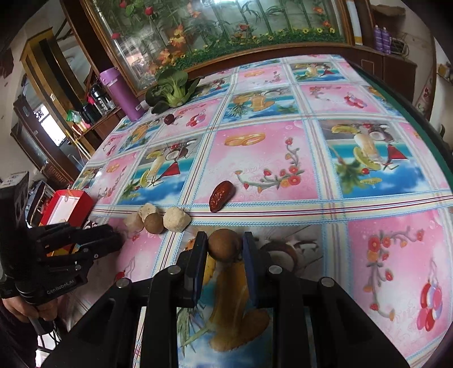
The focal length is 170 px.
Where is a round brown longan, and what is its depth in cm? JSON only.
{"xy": [225, 245], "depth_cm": 11.4}
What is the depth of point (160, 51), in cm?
95.2
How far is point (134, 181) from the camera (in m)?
0.25
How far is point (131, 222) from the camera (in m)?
0.18
